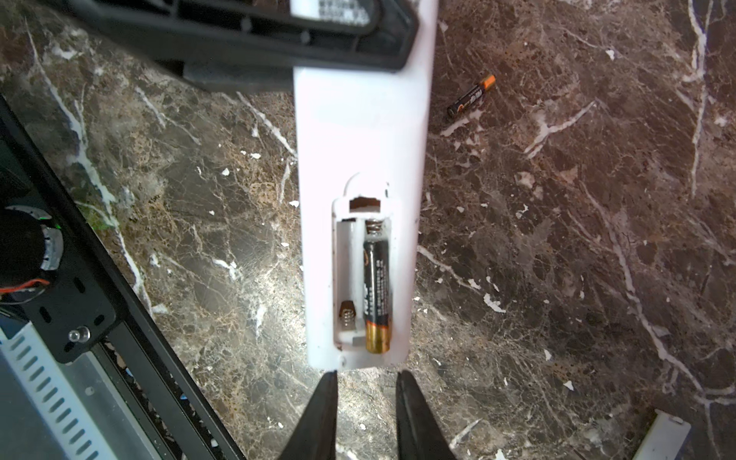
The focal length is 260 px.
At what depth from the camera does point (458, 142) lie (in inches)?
8.81

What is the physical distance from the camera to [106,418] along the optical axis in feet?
0.763

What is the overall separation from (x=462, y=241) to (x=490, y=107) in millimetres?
112

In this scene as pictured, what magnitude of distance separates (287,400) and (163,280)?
0.152 metres

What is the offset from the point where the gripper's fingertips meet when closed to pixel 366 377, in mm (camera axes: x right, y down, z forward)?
(2, 61, 128)

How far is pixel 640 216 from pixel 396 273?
0.242 meters

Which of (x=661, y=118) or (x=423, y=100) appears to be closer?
(x=423, y=100)

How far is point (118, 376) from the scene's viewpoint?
23.5cm

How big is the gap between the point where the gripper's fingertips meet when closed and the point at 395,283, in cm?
3.8

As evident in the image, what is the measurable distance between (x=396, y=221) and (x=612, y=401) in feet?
0.840

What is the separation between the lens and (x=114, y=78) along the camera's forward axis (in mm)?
244

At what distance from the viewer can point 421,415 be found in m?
0.070

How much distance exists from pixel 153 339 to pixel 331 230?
24.3cm

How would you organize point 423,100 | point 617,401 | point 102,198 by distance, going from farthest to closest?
point 102,198, point 617,401, point 423,100

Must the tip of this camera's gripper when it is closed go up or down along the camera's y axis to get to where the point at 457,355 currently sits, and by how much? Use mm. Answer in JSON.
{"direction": "down", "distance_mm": 42}

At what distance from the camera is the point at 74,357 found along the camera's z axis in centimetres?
23.1

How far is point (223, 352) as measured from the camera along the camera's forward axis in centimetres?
23.1

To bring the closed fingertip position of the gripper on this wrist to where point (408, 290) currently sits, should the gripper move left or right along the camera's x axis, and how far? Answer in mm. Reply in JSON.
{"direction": "right", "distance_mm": 19}

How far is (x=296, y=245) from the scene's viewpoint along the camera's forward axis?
0.230 m

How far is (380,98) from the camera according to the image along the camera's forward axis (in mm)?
87

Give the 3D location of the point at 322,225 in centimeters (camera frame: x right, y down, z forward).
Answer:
(-1.6, -0.5, 9.7)

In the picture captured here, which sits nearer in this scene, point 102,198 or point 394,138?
point 394,138

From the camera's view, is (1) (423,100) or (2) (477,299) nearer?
(1) (423,100)

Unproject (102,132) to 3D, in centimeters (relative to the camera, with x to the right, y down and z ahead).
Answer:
(-24.8, -9.5, 24.3)

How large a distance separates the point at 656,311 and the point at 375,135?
0.912 ft

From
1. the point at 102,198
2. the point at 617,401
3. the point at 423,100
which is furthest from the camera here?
the point at 102,198

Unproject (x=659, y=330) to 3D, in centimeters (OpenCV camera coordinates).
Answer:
(24.1, 6.9, 21.0)
